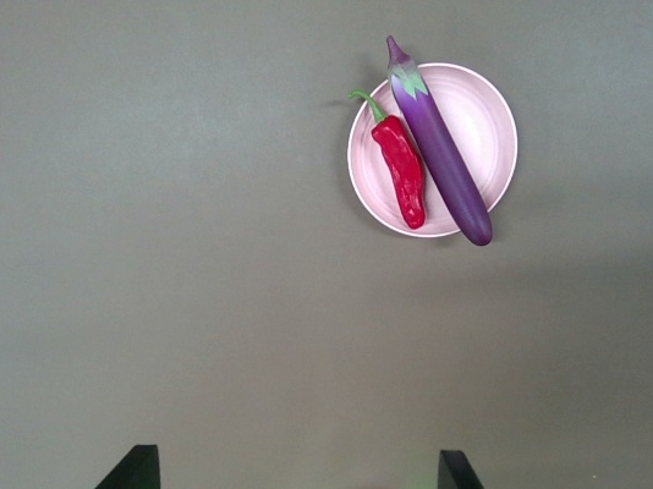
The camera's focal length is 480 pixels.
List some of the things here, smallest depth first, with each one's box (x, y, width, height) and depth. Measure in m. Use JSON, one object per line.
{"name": "purple eggplant", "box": [388, 37, 105, 209], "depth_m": 0.538}
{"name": "red chili pepper", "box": [350, 90, 76, 140], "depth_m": 0.549}
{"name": "pink plate", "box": [349, 64, 168, 173], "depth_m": 0.562}

